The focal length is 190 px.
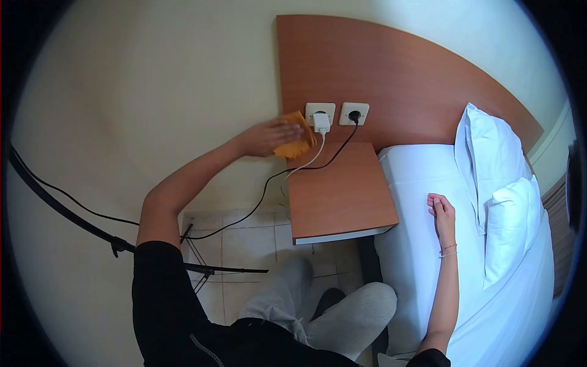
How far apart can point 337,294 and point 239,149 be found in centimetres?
76.2

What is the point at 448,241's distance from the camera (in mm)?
354

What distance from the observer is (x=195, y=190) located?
37.7 cm

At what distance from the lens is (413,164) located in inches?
20.87

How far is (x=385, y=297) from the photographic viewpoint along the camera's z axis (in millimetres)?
379

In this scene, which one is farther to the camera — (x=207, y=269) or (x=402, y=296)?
(x=207, y=269)

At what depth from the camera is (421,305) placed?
32.8 cm

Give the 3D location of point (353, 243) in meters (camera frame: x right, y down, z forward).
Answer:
(0.271, 0.257, 0.806)

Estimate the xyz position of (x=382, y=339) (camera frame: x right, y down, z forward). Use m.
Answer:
(0.298, 0.509, 0.422)

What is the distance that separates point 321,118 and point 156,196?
16.60 inches

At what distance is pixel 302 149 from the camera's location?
1.865 feet

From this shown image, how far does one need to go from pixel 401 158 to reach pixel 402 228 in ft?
0.78

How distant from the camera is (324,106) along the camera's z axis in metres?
0.46

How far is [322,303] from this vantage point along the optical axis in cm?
75.0

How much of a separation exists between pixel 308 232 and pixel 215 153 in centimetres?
30.7

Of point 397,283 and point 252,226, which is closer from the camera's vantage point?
point 397,283

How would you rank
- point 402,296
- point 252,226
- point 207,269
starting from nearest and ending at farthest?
point 402,296, point 207,269, point 252,226

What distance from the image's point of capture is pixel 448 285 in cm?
31.2

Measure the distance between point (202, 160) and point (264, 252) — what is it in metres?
0.66

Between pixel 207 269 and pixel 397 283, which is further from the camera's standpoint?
pixel 207 269

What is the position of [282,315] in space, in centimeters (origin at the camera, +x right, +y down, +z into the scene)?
(-3.4, 39.7, 48.8)

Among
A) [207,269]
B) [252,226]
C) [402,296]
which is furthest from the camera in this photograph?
[252,226]

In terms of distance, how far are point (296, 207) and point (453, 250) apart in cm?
45.5
